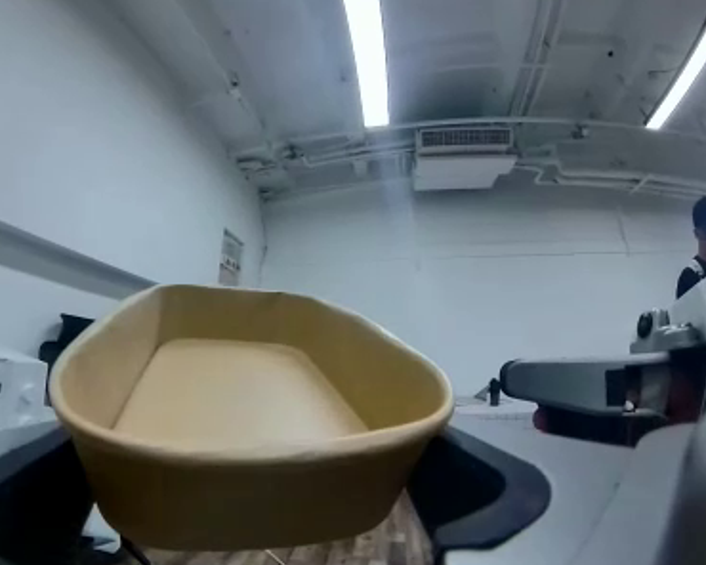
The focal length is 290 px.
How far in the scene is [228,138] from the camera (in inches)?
96.48

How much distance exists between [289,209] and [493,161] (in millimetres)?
2278

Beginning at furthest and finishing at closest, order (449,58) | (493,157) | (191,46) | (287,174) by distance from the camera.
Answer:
(287,174) → (493,157) → (449,58) → (191,46)

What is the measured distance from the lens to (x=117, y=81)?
112.2cm

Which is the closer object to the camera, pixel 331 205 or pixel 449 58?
pixel 449 58

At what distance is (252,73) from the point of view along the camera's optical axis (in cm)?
194.0

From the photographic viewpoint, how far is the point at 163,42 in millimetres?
1349

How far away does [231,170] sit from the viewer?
8.717ft

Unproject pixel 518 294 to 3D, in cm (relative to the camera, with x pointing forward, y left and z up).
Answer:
(313.2, -177.6, -12.9)

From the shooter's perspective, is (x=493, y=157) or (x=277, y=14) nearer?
(x=277, y=14)

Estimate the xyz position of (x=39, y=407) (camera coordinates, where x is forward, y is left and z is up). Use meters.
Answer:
(0.361, 0.670, -0.301)

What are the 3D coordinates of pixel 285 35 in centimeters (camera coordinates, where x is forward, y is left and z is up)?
(168.5, 35.4, 179.8)

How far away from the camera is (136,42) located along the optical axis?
1.22 meters

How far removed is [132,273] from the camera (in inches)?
53.52

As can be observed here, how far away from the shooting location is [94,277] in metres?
1.19

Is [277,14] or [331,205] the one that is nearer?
[277,14]

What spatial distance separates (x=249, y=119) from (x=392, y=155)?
1502 mm

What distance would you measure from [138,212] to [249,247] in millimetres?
1664

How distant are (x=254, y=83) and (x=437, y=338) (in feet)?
9.74

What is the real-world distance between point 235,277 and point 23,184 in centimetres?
211.1

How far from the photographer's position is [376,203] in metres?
3.41

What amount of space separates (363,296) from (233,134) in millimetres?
2143

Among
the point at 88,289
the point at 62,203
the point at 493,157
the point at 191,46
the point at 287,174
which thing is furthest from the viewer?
the point at 287,174
